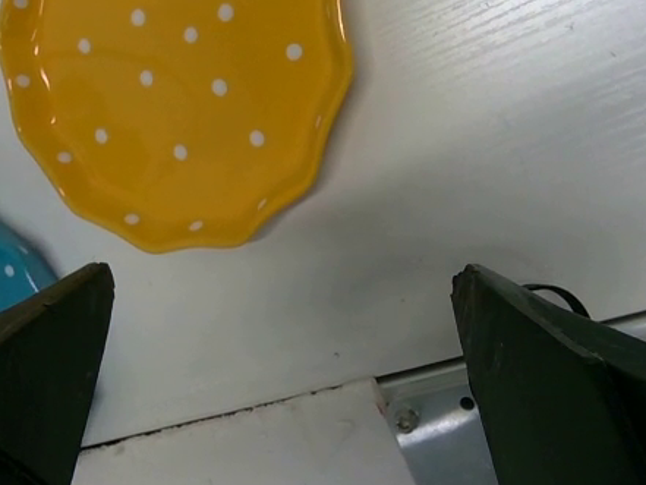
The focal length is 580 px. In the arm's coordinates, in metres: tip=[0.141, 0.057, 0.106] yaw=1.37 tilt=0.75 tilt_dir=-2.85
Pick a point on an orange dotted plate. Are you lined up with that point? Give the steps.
Orange dotted plate: at (175, 49)
Going straight down, the gripper lands at: (392, 186)
Gap right in the picture ~ -0.106 m
Gap up in the picture ~ 0.061 m
Picture right, in the arm's axes = (cos(yaw), sin(yaw)) = (cos(1.37), sin(1.37)) = (0.199, 0.980)
Picture up, in the arm's axes = (-sin(yaw), cos(yaw)) = (-0.980, 0.199)
Move = gap right * picture right + gap up * picture up = -0.106 * (0.199, 0.980) + 0.061 * (-0.980, 0.199) = (-0.081, -0.092) m
Goal = tip + move = (0.141, 0.057) + (-0.081, -0.092) = (0.060, -0.035) m
Length of the move = sqrt((-0.081)**2 + (-0.092)**2) = 0.123 m
Lined up (within 0.02 m)? 0.123 >= 0.02, so no
